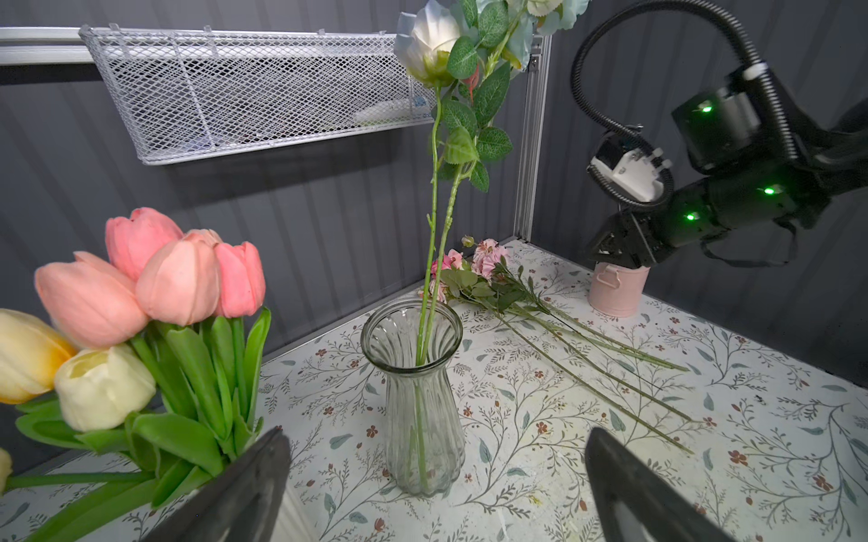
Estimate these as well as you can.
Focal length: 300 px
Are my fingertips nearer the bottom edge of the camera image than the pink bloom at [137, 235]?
Yes.
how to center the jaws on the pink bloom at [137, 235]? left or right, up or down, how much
Left: 15.7 cm, up: 3.1 cm.
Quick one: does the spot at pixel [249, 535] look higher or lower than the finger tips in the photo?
Lower.
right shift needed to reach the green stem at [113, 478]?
No.
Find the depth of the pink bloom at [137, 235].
~16.0 cm.
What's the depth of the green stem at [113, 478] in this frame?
~17.3 cm.
